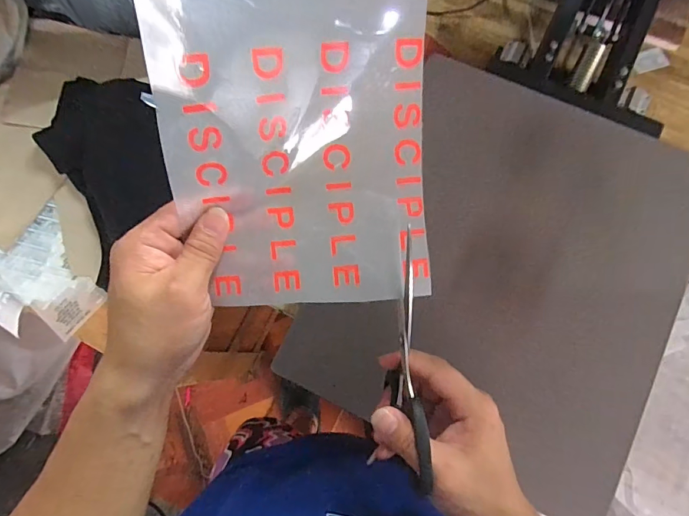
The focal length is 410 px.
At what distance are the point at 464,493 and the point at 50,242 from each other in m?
0.782

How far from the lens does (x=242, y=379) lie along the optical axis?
1.301 meters

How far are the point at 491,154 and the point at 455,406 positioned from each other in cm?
33.7

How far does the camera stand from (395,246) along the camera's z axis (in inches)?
10.99

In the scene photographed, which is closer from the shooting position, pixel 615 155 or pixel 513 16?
pixel 615 155

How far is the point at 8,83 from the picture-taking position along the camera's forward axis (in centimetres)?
77.0

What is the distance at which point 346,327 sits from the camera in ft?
1.528

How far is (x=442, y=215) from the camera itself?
1.630 ft

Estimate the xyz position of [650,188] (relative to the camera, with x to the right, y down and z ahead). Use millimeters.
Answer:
(355, -80, 483)

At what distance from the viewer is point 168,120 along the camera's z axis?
0.215 meters

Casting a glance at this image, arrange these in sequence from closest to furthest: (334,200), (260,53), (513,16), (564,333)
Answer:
(260,53), (334,200), (564,333), (513,16)

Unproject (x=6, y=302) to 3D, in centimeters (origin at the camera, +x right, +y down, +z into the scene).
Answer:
(-60.2, 8.0, 71.2)

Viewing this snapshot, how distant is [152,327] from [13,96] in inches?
32.96

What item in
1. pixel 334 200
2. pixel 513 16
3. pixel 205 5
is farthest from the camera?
pixel 513 16

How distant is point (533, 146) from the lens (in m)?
0.505

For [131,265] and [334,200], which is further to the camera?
[334,200]

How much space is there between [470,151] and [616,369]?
0.297m

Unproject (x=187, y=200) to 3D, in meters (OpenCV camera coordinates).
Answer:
(-0.096, -0.035, 0.247)

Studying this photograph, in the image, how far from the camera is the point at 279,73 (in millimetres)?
230

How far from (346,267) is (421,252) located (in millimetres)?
52

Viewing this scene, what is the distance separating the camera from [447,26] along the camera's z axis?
714mm

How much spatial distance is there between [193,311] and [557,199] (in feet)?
1.453

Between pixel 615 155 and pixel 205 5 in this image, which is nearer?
pixel 205 5
